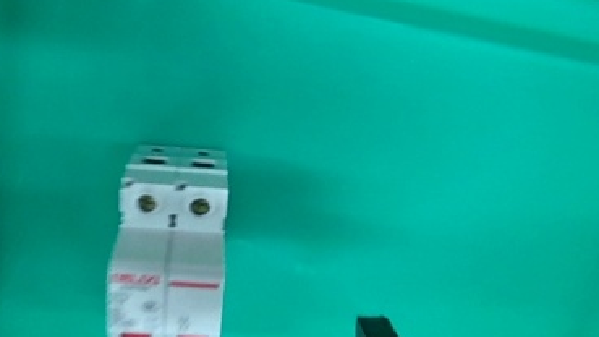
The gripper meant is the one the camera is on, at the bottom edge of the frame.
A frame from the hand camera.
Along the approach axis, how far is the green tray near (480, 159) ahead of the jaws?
about 8.6 cm
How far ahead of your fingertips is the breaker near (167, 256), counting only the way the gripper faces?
about 3.4 cm
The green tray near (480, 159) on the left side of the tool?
no
